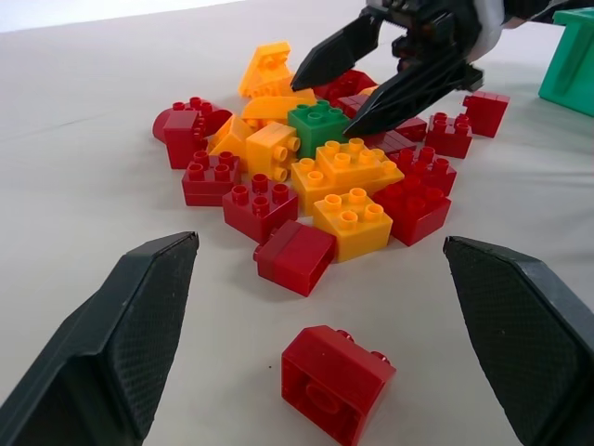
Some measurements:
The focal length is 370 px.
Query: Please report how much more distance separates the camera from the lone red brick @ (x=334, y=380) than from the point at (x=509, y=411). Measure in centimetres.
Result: 4.2 cm
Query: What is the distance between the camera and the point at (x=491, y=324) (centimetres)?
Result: 7.9 cm
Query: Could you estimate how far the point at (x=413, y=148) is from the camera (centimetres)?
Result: 25.0 cm
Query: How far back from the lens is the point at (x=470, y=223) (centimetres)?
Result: 22.0 cm
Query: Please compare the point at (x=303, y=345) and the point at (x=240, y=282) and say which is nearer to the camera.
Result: The point at (x=303, y=345)
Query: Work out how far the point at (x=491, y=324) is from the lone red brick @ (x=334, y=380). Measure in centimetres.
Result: 5.3 cm
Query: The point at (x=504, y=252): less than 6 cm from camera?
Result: No
